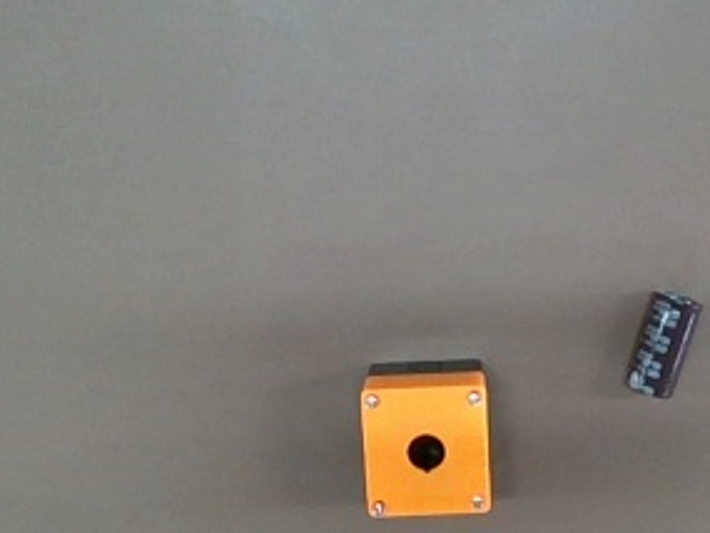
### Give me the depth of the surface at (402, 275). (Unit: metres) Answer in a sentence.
I'd estimate 0.600 meters.

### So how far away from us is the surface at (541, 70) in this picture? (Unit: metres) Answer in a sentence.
That's 0.571 meters.

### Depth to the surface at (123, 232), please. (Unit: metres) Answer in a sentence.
It's 0.613 meters away.

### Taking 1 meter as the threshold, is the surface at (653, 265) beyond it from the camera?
no

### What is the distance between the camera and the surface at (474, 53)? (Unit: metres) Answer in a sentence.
That's 0.574 meters.

